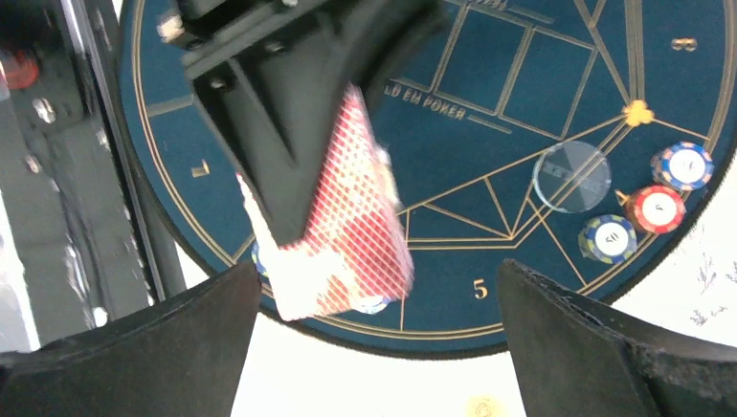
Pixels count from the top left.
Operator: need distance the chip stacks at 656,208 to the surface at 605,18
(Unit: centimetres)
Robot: Around 17.6 centimetres.
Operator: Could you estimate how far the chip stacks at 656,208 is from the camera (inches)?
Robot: Around 13.3 inches.
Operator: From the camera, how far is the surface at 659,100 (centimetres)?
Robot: Around 35.9 centimetres.
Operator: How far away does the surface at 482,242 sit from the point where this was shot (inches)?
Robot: Around 14.5 inches.
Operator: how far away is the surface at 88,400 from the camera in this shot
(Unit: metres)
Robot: Around 0.063 metres.
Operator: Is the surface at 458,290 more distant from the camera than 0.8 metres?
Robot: No.
